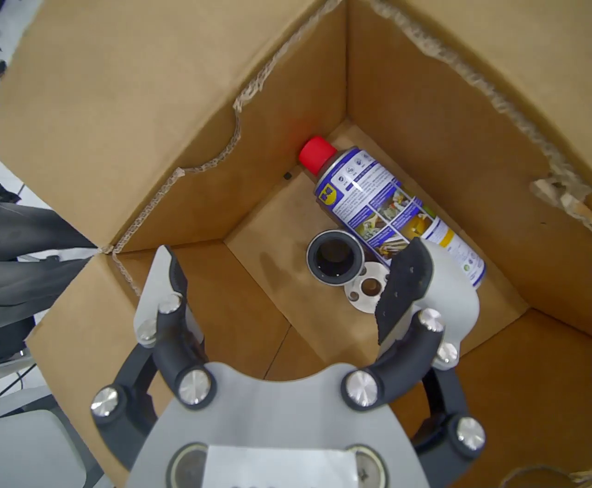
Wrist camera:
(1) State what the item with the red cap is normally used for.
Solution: It is a spray can, normally used for spraying its contents, such as a lubricant, onto surfaces.
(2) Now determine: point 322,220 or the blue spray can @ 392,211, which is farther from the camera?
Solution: Point 322,220
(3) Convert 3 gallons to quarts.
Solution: 3 gallons is equal to 12 quarts.
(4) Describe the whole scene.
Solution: A two-fingered gripper reaches down into an open cardboard box with rough, torn edges. At the bottom lie a blue, white and yellow spray can with a red cap, a round ring with a dark inside, and a flat metal disc with holes. Part of a room, with dark fabric and a pale chair-like surface, shows at the left.
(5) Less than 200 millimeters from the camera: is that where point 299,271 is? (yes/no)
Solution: No
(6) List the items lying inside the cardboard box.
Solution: Spray can, dark-centred ring, flat metal disc with holes
